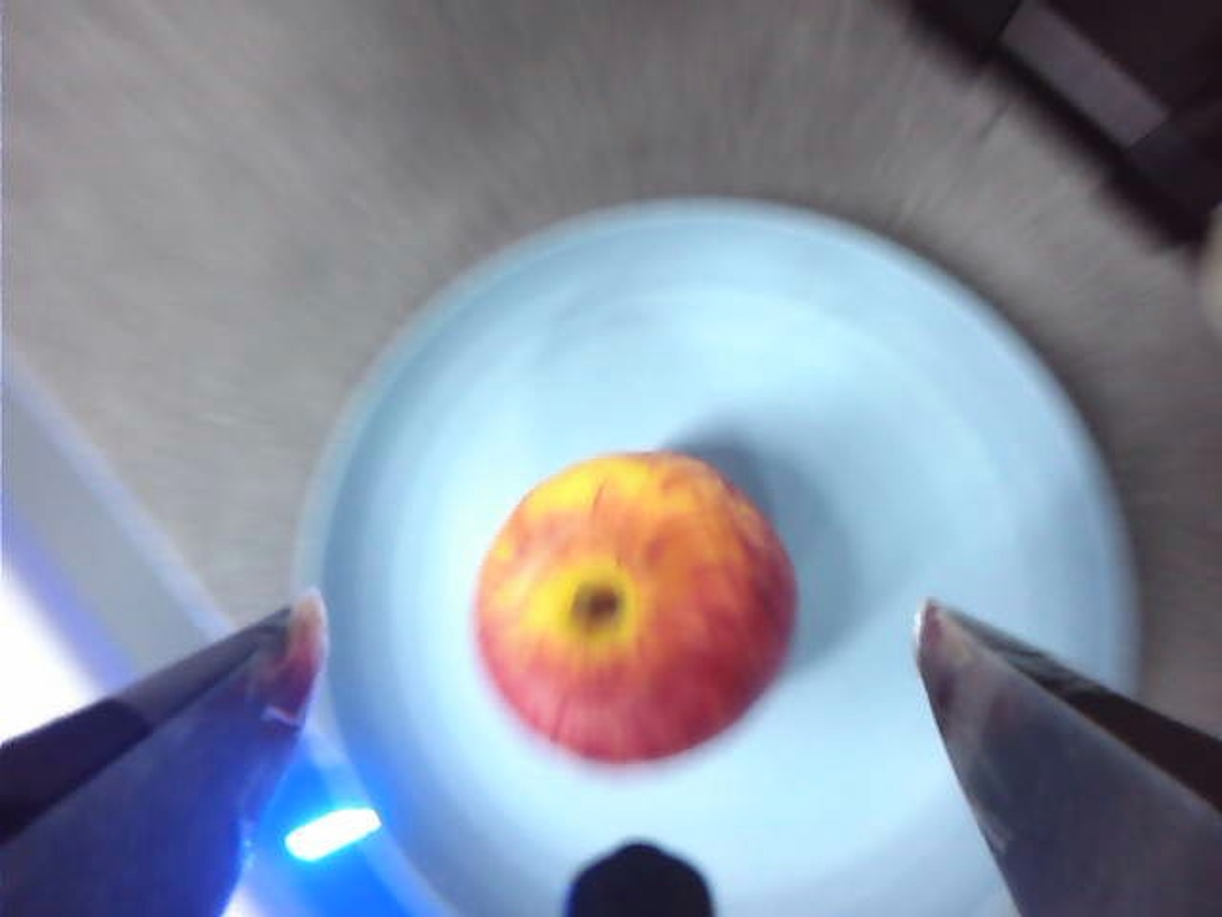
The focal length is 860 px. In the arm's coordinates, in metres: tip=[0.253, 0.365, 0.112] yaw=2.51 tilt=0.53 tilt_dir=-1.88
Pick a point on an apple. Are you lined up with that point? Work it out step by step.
Apple: pixel (638, 593)
Where the gripper would land: (655, 611)
Offset right in the picture ≈ -0.004 m
Offset up in the picture ≈ 0.003 m
Picture right, in the arm's axes = (cos(yaw), sin(yaw)) = (cos(2.51), sin(2.51)) = (-0.807, 0.590)
Picture up, in the arm's axes = (-sin(yaw), cos(yaw)) = (-0.590, -0.807)
Move = offset right · picture right + offset up · picture up = -0.004 · (-0.807, 0.590) + 0.003 · (-0.590, -0.807) = (0.001, -0.005) m
New position = tip + move = (0.253, 0.365) + (0.001, -0.005) = (0.254, 0.360) m
Distance to move = √(0.001² + (-0.005)²) = 0.005 m
Lined up (within 0.02 m)? 0.005 < 0.02, so yes
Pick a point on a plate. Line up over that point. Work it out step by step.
Plate: pixel (770, 342)
Where the gripper would land: (655, 611)
Offset right in the picture ≈ 0.022 m
Offset up in the picture ≈ 0.068 m
Picture right, in the arm's axes = (cos(yaw), sin(yaw)) = (cos(2.51), sin(2.51)) = (-0.807, 0.590)
Picture up, in the arm's axes = (-sin(yaw), cos(yaw)) = (-0.590, -0.807)
Move = offset right · picture right + offset up · picture up = 0.022 · (-0.807, 0.590) + 0.068 · (-0.590, -0.807) = (-0.058, -0.042) m
New position = tip + move = (0.253, 0.365) + (-0.058, -0.042) = (0.195, 0.323) m
Distance to move = √((-0.058)² + (-0.042)²) = 0.072 m
Lined up to begin with (within 0.02 m)? 0.072 ≥ 0.02, so no
